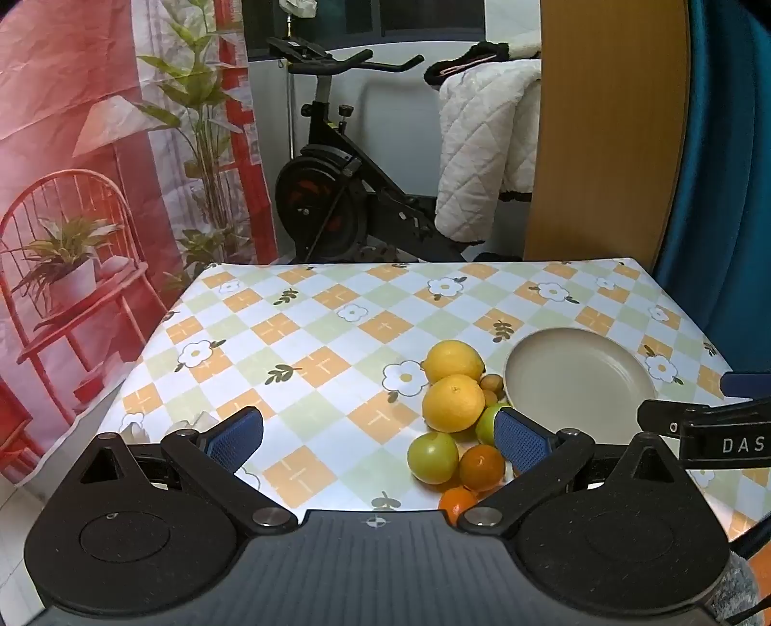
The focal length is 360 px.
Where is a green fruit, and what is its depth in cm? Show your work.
Pixel: (432, 455)
Endpoints: (406, 458), (458, 458)
Size in pixels = 458 − 406 = 52 px
Physical size ≈ 4.5 cm
Distance = focal length × physical size / size in pixels = 360 × 4.5 / 52 = 31.2 cm
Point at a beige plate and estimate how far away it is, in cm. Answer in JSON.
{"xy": [563, 377], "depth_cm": 39.0}
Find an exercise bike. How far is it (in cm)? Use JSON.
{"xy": [336, 199], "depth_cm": 129.3}
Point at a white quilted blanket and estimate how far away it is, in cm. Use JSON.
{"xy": [488, 105], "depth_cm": 72.3}
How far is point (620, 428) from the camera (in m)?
0.320
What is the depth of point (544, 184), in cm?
66.0
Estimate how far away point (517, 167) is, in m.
0.817
